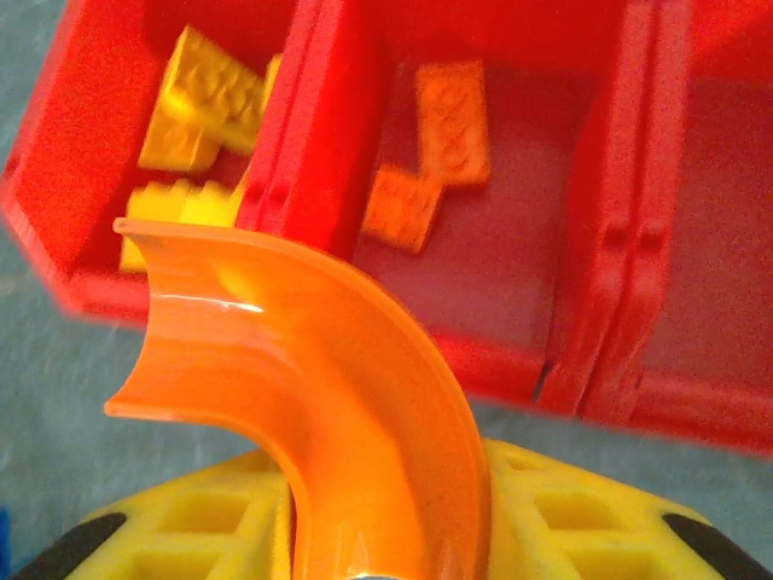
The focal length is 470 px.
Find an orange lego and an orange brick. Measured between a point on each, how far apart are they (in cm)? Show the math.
Orange lego: pixel (449, 90), depth ~ 23.5 cm
Orange brick: pixel (404, 199), depth ~ 22.6 cm
Difference across the image ~ 6.1 cm
Depth difference = 23.5 - 22.6 = 0.9 cm
Total distance = sqrt(difference across the image**2 + depth difference**2) = sqrt(6.1**2 + 0.9**2) = 6.2 cm
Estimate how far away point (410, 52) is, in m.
0.243
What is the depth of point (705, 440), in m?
0.167
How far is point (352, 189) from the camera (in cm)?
22.2
